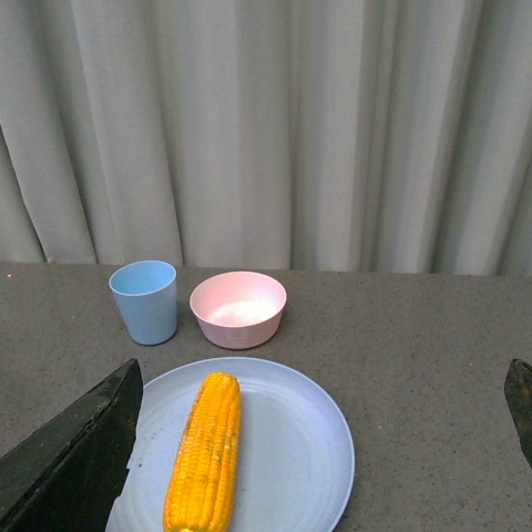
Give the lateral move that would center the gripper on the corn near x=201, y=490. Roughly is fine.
6 centimeters left
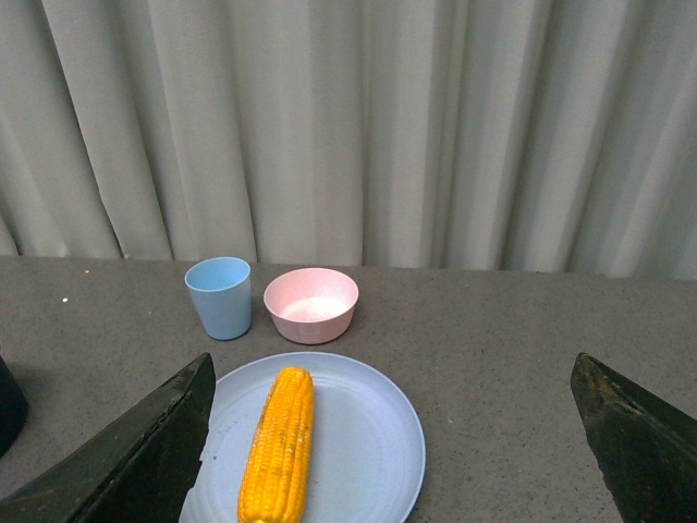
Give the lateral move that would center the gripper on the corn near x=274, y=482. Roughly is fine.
6 centimeters left
